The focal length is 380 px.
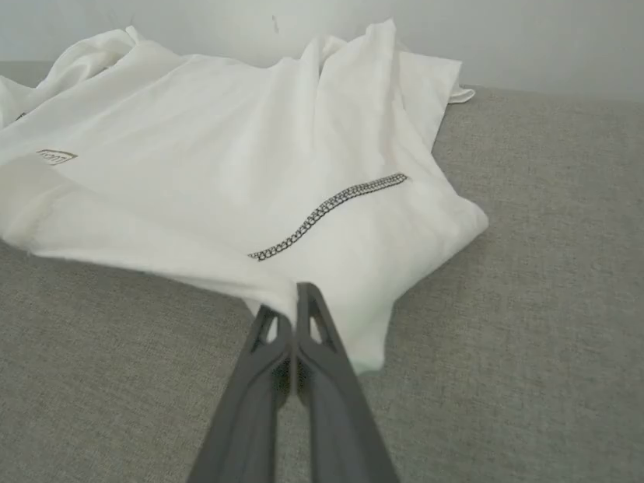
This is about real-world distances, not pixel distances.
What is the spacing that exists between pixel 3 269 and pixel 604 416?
1.060ft

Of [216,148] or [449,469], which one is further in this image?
[216,148]

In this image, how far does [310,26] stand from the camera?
0.46 metres

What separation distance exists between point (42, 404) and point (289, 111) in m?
0.23

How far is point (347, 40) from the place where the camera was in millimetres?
466

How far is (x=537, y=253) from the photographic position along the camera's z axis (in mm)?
213

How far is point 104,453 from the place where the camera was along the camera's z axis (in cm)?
16.0

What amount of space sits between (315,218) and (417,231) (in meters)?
0.05

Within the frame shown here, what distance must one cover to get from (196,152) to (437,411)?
21.4 centimetres

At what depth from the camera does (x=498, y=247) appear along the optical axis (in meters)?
0.22

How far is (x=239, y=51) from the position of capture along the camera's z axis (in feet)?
1.68

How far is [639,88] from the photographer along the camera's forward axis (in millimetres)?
430

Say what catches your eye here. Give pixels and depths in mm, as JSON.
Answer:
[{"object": "cloth", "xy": [204, 159], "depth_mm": 255}]

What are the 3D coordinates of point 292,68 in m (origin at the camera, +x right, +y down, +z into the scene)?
(-0.025, -0.145, 0.321)

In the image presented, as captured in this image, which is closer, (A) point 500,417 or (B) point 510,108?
(A) point 500,417

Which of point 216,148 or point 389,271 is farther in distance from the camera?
point 216,148

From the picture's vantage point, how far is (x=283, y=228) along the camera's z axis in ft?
0.66

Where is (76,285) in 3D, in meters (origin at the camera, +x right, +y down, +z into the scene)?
(-0.142, 0.025, 0.211)
